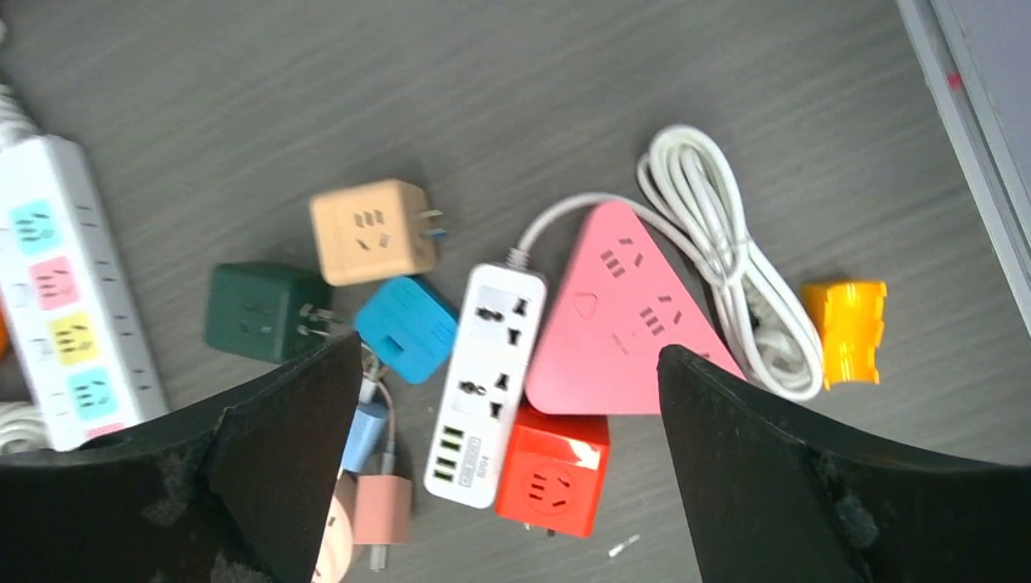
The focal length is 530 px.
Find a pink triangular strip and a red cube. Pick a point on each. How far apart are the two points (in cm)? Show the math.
Pink triangular strip: pixel (620, 316), depth: about 31.5 cm
Red cube: pixel (553, 468), depth: about 30.6 cm
Offset across the image: about 9.7 cm
Depth offset = 31.5 - 30.6 = 0.9 cm
Distance = sqrt(offset across the image^2 + depth offset^2) = sqrt(9.7^2 + 0.9^2) = 9.7 cm
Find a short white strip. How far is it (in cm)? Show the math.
Location: (486, 383)
Edges: (458, 501), (512, 267)
Span in pixels = sqrt((512 - 458)^2 + (501 - 267)^2) = 240 px
Actual span: about 15.9 cm
Depth = focal length * actual span / span in pixels = 530 * 15.9 / 240 = 35.1 cm
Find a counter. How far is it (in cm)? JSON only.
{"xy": [486, 85], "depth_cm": 35.1}
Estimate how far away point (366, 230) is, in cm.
31.2
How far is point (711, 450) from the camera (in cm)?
10.7
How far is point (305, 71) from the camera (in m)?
0.367
